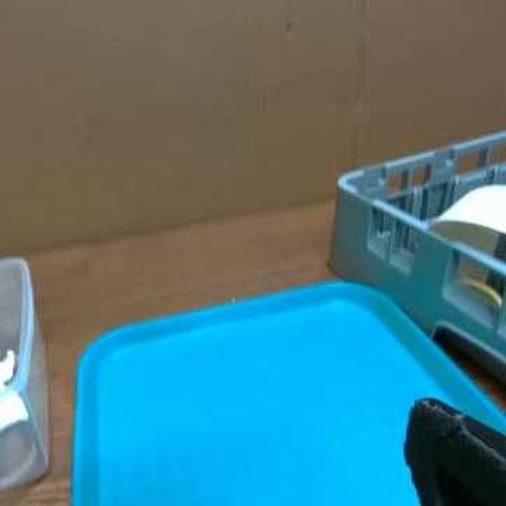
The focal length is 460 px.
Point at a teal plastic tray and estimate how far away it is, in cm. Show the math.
Position in the image: (248, 398)
Edge pixels: (78, 394), (482, 394)
Size in the image = 482 - 78 = 404 px
Actual size: about 31.5 cm
Depth = focal length * actual size / size in the image = 460 * 31.5 / 404 = 35.9 cm
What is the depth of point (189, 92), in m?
0.58
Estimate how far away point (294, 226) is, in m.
0.62
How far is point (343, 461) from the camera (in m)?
0.32
